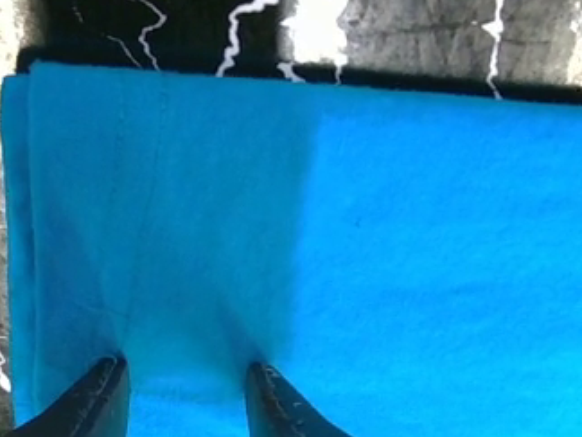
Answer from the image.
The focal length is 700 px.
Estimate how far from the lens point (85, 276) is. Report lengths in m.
Somewhere near 0.136 m.
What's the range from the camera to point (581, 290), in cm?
It's roughly 15.5 cm from the lens.
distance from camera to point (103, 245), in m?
I'd estimate 0.133 m.
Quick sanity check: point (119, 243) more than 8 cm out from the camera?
Yes
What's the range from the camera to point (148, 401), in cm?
It's about 15.4 cm away.
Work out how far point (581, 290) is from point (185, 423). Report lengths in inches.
Estimated: 3.6 in.
